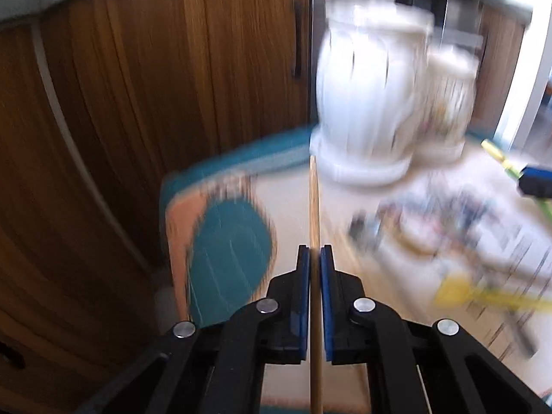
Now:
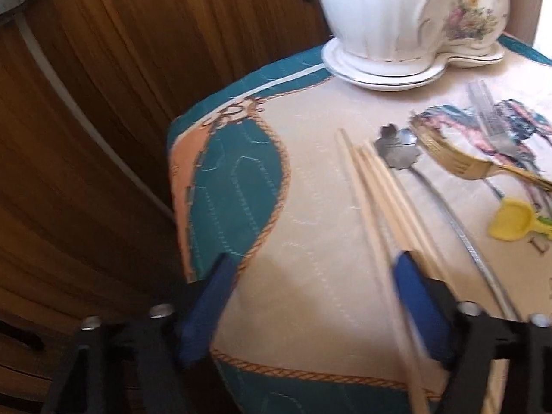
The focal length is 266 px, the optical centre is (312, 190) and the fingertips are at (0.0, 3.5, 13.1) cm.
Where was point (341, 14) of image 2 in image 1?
[333, 114]
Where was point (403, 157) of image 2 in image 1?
[369, 241]
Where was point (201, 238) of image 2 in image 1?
[201, 294]
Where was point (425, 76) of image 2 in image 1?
[394, 174]
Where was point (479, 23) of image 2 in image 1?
[443, 129]
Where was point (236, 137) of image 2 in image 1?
[231, 209]
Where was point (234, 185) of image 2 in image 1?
[230, 253]
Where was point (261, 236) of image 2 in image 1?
[253, 296]
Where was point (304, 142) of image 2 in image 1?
[290, 220]
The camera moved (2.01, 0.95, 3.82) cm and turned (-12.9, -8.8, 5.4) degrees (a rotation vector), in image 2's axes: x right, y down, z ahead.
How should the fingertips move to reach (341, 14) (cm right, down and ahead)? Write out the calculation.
Match in image 1: (333, 114)
Lens distortion: too large to triangulate
Depth: about 13.9 cm
Right of the camera: about 1.8 cm
Down from the camera: about -11.1 cm
Offset = (right, down, depth) - fingertips = (1.8, -11.1, 13.9) - (0.0, 3.5, 13.1) = (1.8, -14.6, 0.8) cm
Between the fingers? no
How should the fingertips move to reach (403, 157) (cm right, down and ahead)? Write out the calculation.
Match in image 1: (369, 241)
Lens distortion: too large to triangulate
Depth: about 15.3 cm
Right of the camera: about 5.5 cm
Down from the camera: about -2.0 cm
Offset = (right, down, depth) - fingertips = (5.5, -2.0, 15.3) - (0.0, 3.5, 13.1) = (5.5, -5.5, 2.2) cm
Between the fingers? no
